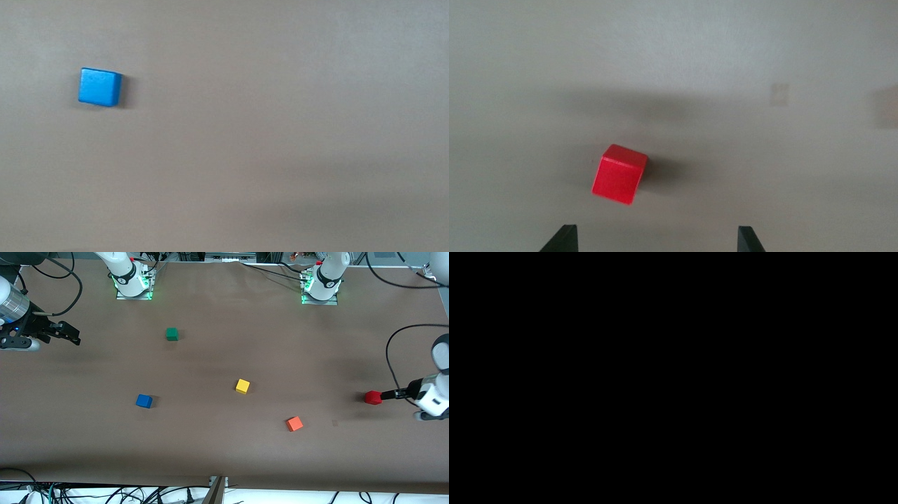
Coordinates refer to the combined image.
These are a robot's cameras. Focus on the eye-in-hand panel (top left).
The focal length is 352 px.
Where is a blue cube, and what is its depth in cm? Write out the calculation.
Location: (100, 88)
Endpoints: (79, 85), (120, 90)
Span in the image = √((120 − 79)² + (90 − 85)²) = 41 px
Real span ≈ 6.0 cm
Distance = focal length × real span / span in the image = 352 × 6.0 / 41 = 51.5 cm
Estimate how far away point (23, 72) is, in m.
0.545
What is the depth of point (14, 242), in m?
0.589
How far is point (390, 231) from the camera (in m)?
0.591
